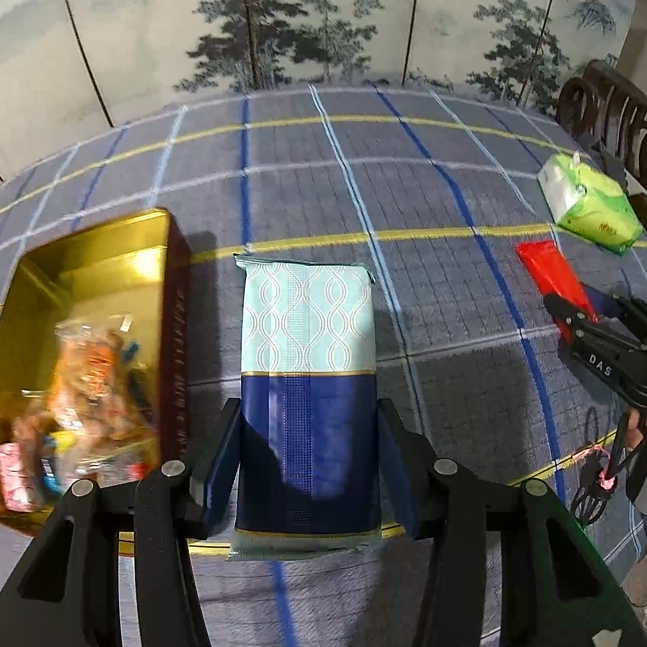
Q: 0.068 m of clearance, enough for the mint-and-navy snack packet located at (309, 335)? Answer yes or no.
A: Yes
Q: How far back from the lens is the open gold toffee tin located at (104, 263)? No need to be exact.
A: 25 cm
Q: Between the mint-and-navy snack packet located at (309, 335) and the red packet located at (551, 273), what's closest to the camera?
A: The mint-and-navy snack packet
